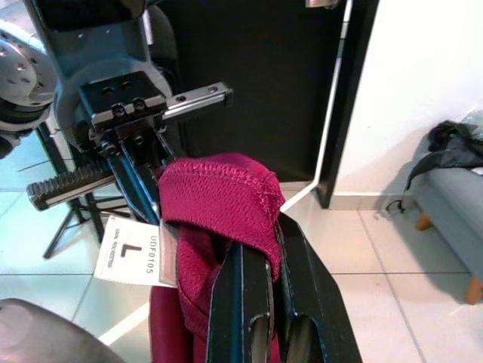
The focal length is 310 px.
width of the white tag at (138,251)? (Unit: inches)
1.1 in, roughly.
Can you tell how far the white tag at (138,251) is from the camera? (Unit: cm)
10.6 cm.
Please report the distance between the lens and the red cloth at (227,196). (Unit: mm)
Looks like 86 mm.
